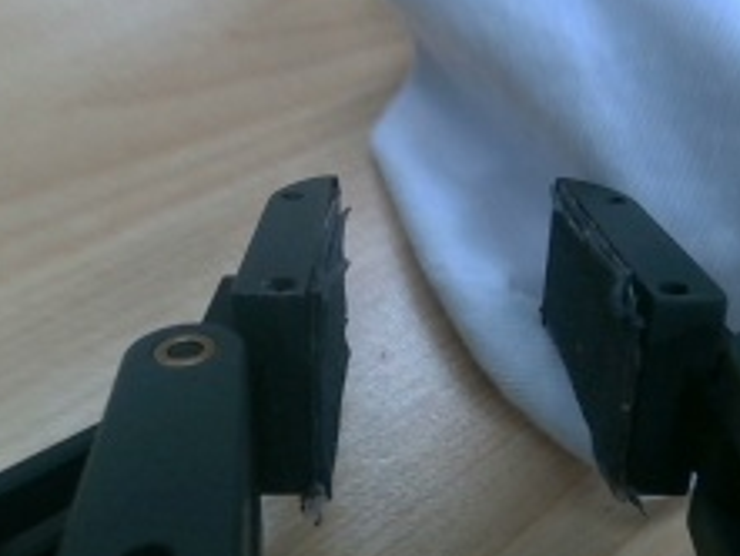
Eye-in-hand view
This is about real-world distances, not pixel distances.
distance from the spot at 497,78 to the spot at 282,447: 6.8 cm
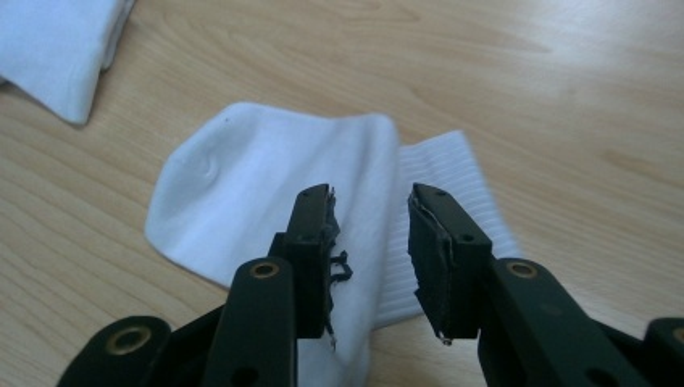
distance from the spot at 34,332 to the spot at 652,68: 30.6 cm
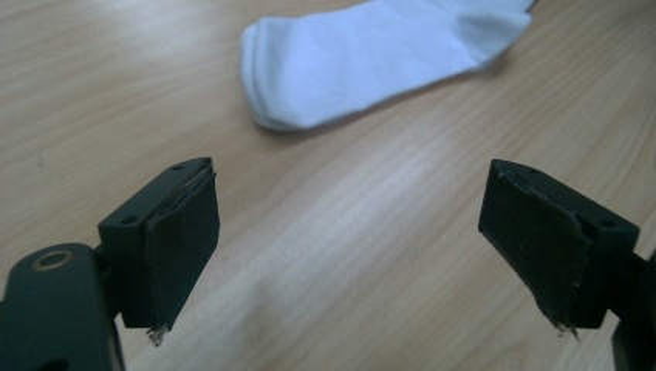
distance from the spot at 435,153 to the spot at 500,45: 9.0 cm
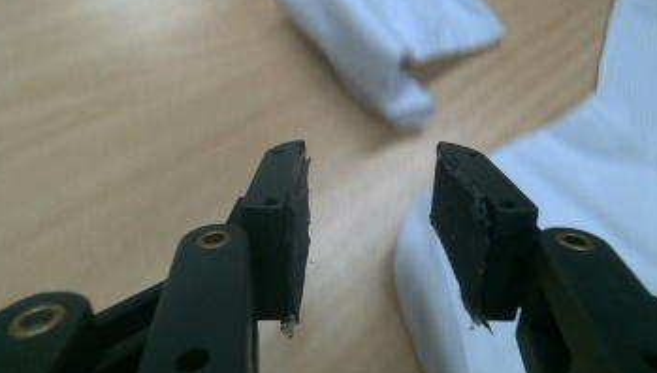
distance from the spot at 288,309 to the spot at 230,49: 14.7 cm
